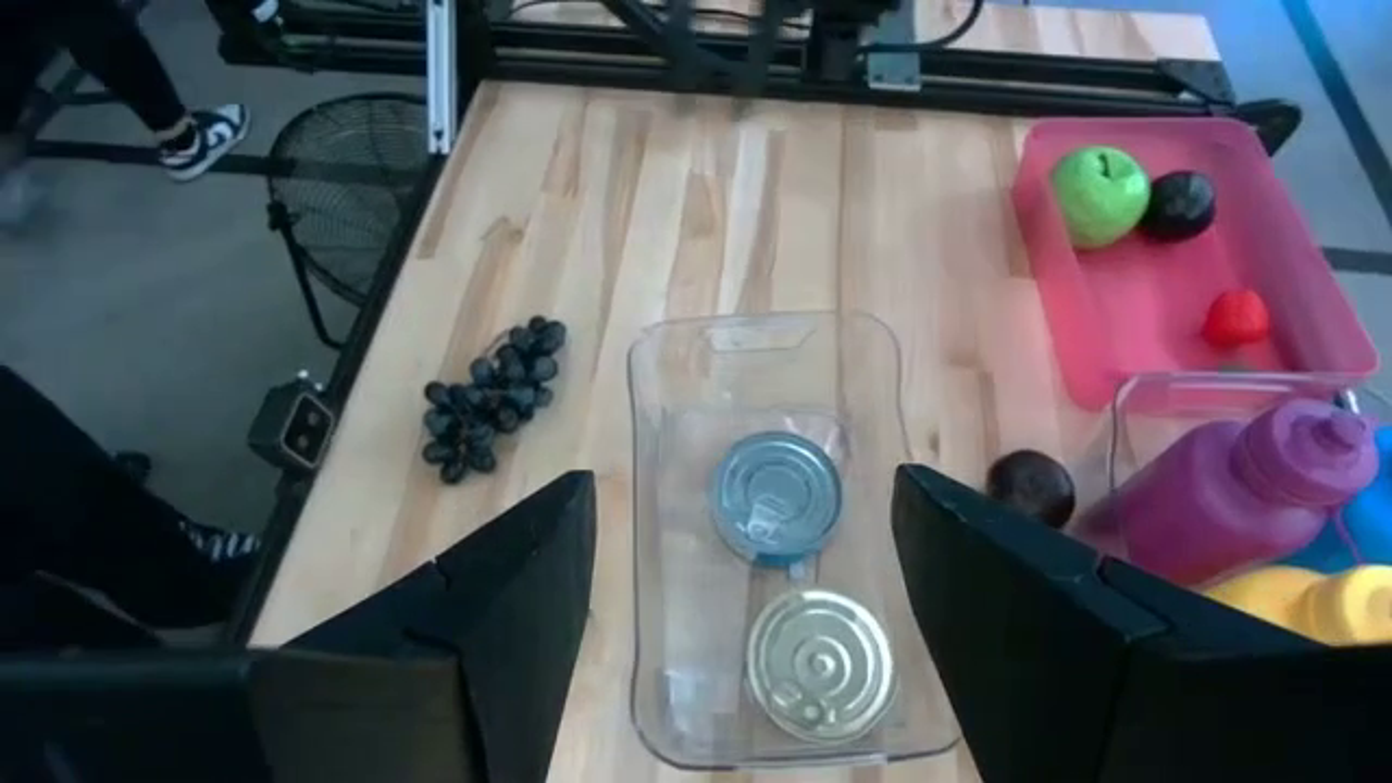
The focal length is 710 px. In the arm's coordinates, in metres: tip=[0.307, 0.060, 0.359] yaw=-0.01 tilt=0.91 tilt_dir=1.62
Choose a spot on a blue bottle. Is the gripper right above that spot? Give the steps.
Blue bottle: pixel (1327, 555)
Going straight down, the gripper lands at: (751, 741)
Gap right in the image ≈ 0.302 m
Gap up in the image ≈ 0.077 m
Image right, in the arm's axes = (cos(yaw), sin(yaw)) = (cos(-0.01), sin(-0.01)) = (1.000, -0.010)
Image up, in the arm's axes = (-sin(yaw), cos(yaw)) = (0.010, 1.000)
Move = gap right × image right + gap up × image up = 0.302 × (1.000, -0.010) + 0.077 × (0.010, 1.000) = (0.303, 0.074) m
New position = tip + move = (0.307, 0.060) + (0.303, 0.074) = (0.610, 0.134) m
Distance to move = √(0.303² + 0.074²) = 0.312 m
Lined up (within 0.02 m)? 0.312 ≥ 0.02, so no
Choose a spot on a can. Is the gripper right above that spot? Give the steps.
Can: pixel (818, 660)
Going straight down, the gripper lands at: (751, 741)
Gap right in the image ≈ 0.040 m
Gap up in the image ≈ 0.037 m
Image right, in the arm's axes = (cos(yaw), sin(yaw)) = (cos(-0.01), sin(-0.01)) = (1.000, -0.010)
Image up, in the arm's axes = (-sin(yaw), cos(yaw)) = (0.010, 1.000)
Move = gap right × image right + gap up × image up = 0.040 × (1.000, -0.010) + 0.037 × (0.010, 1.000) = (0.040, 0.037) m
New position = tip + move = (0.307, 0.060) + (0.040, 0.037) = (0.347, 0.097) m
Distance to move = √(0.040² + 0.037²) = 0.054 m
Lined up (within 0.02 m)? 0.054 ≥ 0.02, so no
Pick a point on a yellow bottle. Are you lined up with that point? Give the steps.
Yellow bottle: pixel (1327, 607)
Going straight down, the gripper lands at: (751, 741)
Gap right in the image ≈ 0.241 m
Gap up in the image ≈ 0.035 m
Image right, in the arm's axes = (cos(yaw), sin(yaw)) = (cos(-0.01), sin(-0.01)) = (1.000, -0.010)
Image up, in the arm's axes = (-sin(yaw), cos(yaw)) = (0.010, 1.000)
Move = gap right × image right + gap up × image up = 0.241 × (1.000, -0.010) + 0.035 × (0.010, 1.000) = (0.241, 0.033) m
New position = tip + move = (0.307, 0.060) + (0.241, 0.033) = (0.548, 0.093) m
Distance to move = √(0.241² + 0.033²) = 0.243 m
Lined up (within 0.02 m)? 0.243 ≥ 0.02, so no
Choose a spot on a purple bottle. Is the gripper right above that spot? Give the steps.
Purple bottle: pixel (1225, 503)
Going straight down, the gripper lands at: (751, 741)
Gap right in the image ≈ 0.238 m
Gap up in the image ≈ 0.093 m
Image right, in the arm's axes = (cos(yaw), sin(yaw)) = (cos(-0.01), sin(-0.01)) = (1.000, -0.010)
Image up, in the arm's axes = (-sin(yaw), cos(yaw)) = (0.010, 1.000)
Move = gap right × image right + gap up × image up = 0.238 × (1.000, -0.010) + 0.093 × (0.010, 1.000) = (0.239, 0.091) m
New position = tip + move = (0.307, 0.060) + (0.239, 0.091) = (0.546, 0.151) m
Distance to move = √(0.239² + 0.091²) = 0.256 m
Lined up (within 0.02 m)? 0.256 ≥ 0.02, so no
